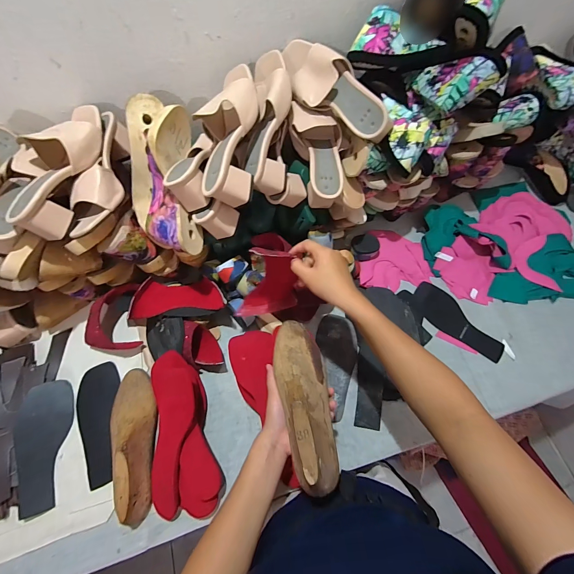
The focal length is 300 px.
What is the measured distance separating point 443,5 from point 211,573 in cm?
83.9

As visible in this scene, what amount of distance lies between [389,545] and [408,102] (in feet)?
2.375

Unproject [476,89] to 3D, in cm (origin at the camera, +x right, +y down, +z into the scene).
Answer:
(30.0, -31.4, 47.4)

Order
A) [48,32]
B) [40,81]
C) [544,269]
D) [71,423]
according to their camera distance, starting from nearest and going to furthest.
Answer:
[48,32] → [40,81] → [71,423] → [544,269]

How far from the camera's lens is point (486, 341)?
2.007ft

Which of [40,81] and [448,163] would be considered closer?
[40,81]

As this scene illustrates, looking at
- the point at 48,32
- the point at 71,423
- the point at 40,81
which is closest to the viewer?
the point at 48,32

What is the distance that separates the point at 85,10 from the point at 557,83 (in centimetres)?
82.5

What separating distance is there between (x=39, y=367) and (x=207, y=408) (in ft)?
1.109

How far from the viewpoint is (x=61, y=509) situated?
1.663 feet

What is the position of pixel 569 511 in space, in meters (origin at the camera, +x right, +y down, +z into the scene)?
(0.225, 0.178, 0.236)

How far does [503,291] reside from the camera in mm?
646

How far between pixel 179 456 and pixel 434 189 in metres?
0.726

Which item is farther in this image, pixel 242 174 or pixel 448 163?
pixel 448 163

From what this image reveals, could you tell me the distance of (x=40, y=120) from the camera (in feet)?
1.715

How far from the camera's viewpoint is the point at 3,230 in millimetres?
445

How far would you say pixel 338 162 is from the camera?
0.529m

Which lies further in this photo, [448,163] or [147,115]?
[448,163]

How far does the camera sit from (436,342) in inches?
24.27

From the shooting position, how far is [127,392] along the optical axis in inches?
21.85

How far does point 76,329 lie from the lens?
0.644 m

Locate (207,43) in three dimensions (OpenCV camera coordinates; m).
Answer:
(-0.131, -0.403, 0.500)

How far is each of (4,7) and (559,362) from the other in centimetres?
107.5
